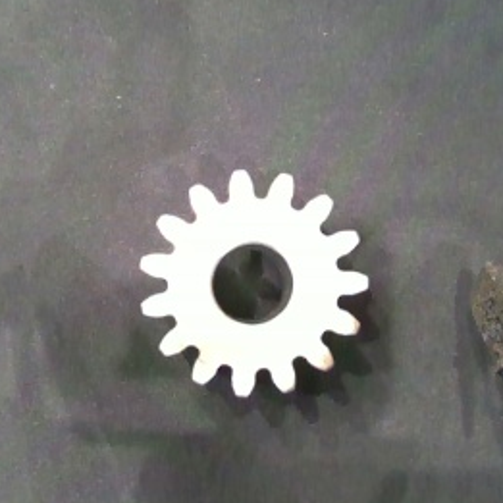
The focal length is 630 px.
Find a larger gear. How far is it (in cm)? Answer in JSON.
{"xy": [249, 220], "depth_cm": 12.1}
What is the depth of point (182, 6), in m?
0.14
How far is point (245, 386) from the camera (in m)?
0.12
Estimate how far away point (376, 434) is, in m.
0.14
